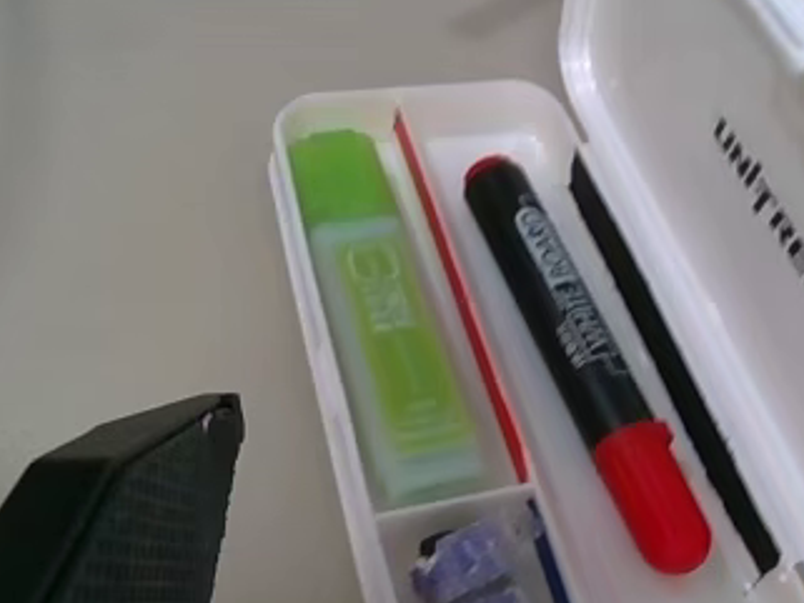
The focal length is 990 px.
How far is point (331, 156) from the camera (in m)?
0.278
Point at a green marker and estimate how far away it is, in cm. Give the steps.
Position in the image: (412, 419)
Endpoints: (332, 328), (427, 303)
Span in the image = √((427 - 332)² + (328 - 303)²) = 98 px
Physical span ≈ 2.5 cm
Depth = focal length · physical span / span in the image = 990 · 2.5 / 98 = 25.3 cm
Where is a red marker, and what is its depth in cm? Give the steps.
Position in the image: (629, 444)
Endpoints: (556, 380), (617, 350)
Span in the image = √((617 - 556)² + (380 - 350)²) = 68 px
Physical span ≈ 1.7 cm
Depth = focal length · physical span / span in the image = 990 · 1.7 / 68 = 24.8 cm
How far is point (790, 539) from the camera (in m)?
0.222
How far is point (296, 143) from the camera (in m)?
0.279
